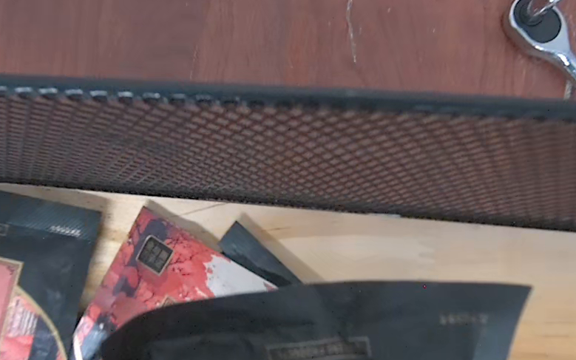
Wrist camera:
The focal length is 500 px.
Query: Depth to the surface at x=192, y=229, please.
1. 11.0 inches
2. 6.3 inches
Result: 2.
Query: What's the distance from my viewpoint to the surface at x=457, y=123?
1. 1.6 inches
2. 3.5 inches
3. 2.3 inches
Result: 2.
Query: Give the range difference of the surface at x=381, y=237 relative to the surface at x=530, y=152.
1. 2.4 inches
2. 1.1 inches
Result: 1.
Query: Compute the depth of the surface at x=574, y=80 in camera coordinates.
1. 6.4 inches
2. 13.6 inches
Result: 2.
